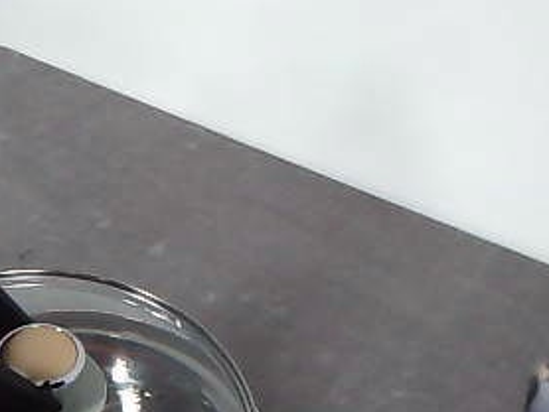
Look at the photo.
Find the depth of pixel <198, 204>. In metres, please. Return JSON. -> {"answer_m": 0.883}
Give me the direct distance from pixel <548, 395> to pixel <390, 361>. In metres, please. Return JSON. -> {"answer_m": 0.619}
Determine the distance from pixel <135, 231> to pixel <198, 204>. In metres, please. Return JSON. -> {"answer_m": 0.076}
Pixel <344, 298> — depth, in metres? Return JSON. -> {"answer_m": 0.791}
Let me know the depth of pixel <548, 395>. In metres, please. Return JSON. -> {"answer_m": 0.127}
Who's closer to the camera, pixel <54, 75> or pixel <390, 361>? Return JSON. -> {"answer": "pixel <390, 361>"}
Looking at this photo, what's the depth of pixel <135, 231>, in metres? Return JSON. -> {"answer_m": 0.839}
